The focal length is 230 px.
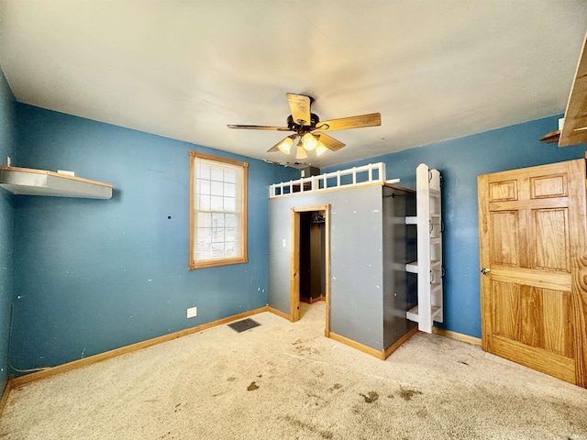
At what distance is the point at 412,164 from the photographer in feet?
12.0

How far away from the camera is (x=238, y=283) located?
3877 millimetres

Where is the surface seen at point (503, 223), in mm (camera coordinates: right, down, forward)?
(2393, 37, 2668)

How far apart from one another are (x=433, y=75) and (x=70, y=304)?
411 cm

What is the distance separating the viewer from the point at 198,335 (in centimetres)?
325

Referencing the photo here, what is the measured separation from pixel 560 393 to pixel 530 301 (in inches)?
31.5

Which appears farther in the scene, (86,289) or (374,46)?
(86,289)

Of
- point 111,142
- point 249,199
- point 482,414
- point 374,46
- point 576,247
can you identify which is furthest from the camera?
point 249,199

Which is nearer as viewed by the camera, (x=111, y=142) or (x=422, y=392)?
(x=422, y=392)

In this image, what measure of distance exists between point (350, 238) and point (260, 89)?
6.53ft

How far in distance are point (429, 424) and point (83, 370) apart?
3323mm

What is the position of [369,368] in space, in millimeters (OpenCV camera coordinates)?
(803, 1583, 2480)

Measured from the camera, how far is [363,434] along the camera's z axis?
5.52 ft

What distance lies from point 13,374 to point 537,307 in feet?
17.1

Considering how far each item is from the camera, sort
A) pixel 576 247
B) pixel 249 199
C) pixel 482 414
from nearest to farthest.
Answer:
pixel 482 414
pixel 576 247
pixel 249 199

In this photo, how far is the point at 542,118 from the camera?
260 centimetres

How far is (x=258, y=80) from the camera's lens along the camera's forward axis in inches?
75.7

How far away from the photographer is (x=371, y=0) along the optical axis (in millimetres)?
1232

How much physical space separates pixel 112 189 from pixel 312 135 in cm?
242

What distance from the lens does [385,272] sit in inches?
108

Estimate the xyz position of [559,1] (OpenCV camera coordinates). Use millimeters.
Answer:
(1411, -1159, 1237)

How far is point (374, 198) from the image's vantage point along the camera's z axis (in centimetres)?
277

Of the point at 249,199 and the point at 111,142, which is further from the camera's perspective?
the point at 249,199
